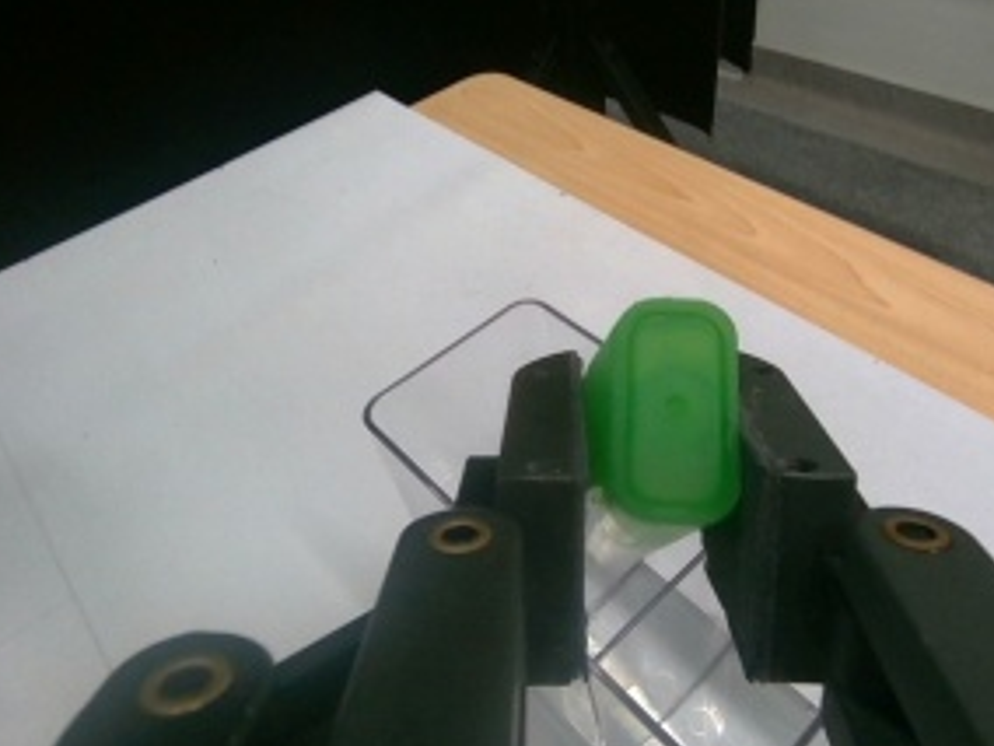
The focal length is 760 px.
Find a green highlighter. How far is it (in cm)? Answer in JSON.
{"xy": [663, 369], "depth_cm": 9.1}
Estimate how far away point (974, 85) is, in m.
1.672
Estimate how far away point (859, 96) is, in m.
1.871
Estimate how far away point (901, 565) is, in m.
0.068
